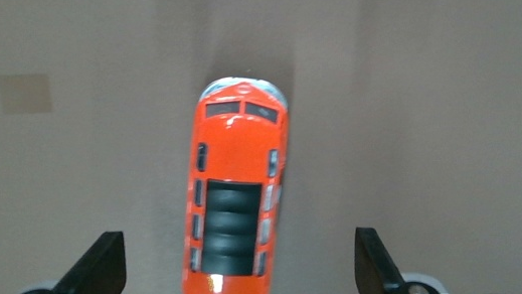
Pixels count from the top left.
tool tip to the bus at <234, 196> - 3 cm
